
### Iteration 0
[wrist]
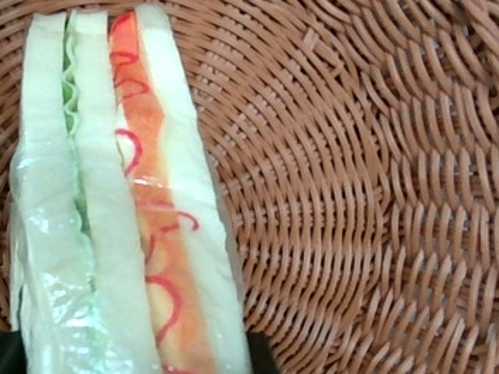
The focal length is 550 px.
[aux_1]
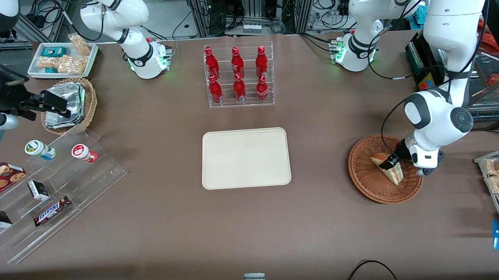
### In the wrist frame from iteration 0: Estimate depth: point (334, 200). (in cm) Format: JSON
{"value_cm": 23.5}


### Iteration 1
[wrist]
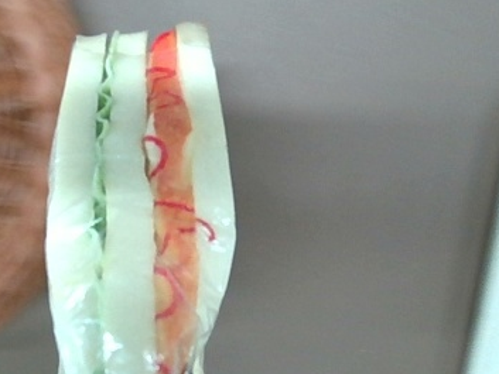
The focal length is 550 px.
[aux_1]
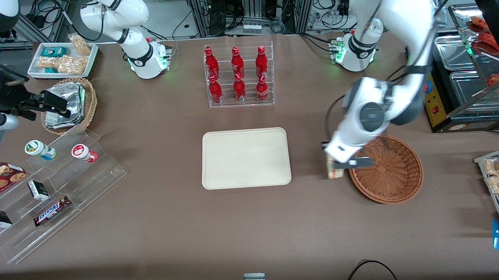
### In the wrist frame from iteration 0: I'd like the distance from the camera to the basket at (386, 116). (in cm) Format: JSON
{"value_cm": 23.0}

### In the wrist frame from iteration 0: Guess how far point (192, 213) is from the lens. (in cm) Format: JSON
{"value_cm": 14.1}

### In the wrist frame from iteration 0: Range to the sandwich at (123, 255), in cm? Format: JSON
{"value_cm": 12.7}

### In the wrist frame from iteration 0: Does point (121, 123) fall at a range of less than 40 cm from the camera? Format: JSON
{"value": true}

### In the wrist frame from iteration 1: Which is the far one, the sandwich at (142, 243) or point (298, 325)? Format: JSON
{"value": "point (298, 325)"}

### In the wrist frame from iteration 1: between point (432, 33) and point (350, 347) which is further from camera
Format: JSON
{"value": "point (350, 347)"}

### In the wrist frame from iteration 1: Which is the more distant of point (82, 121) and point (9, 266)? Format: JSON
{"value": "point (9, 266)"}

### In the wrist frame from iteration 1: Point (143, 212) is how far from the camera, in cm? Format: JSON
{"value_cm": 12.4}

